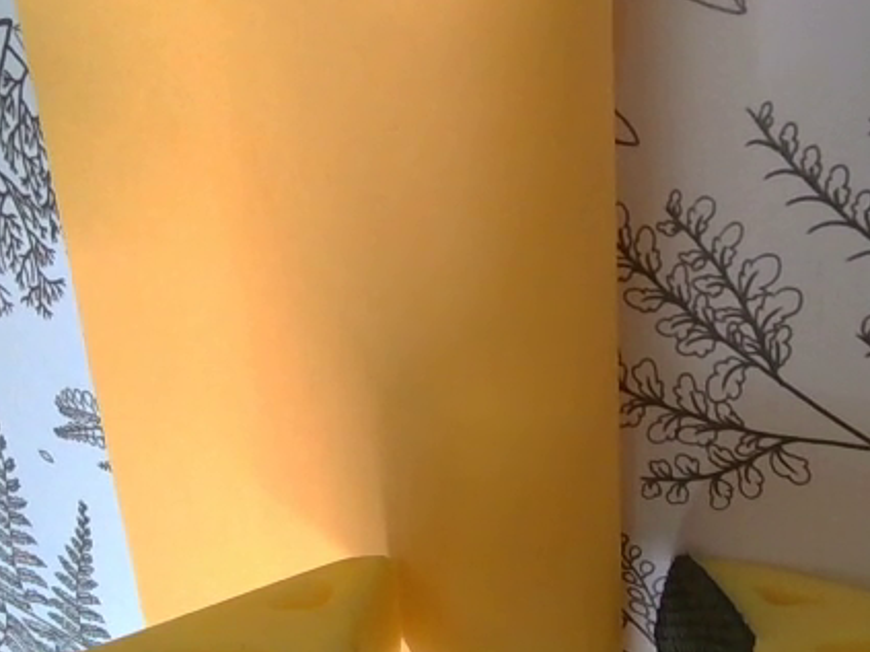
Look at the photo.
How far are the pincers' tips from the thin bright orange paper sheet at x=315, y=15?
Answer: 68 mm
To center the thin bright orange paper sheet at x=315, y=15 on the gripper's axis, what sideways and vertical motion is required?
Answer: left by 23 mm, up by 62 mm
